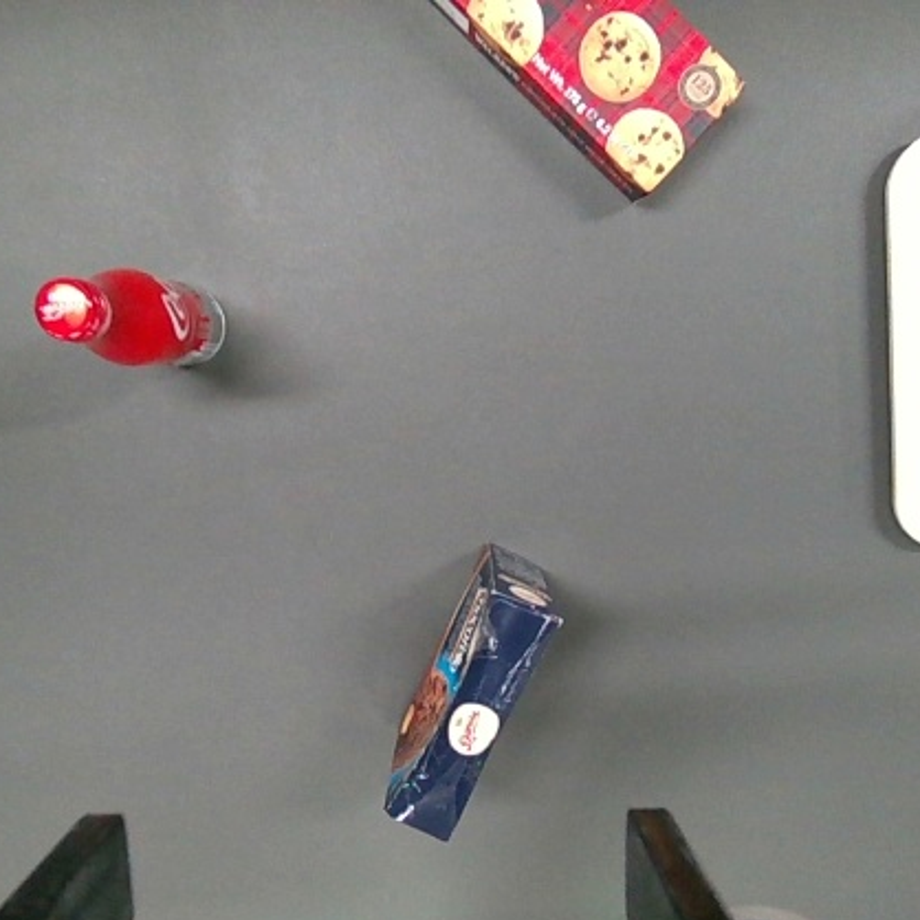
The box at (x=619, y=104) is positioned to the gripper's right.
The remaining forward travel before the fingers are even with the box at (x=619, y=104) is 0.35 m.
In the gripper frame, the vertical correction needed to align with the box at (x=619, y=104) is 0.24 m up.
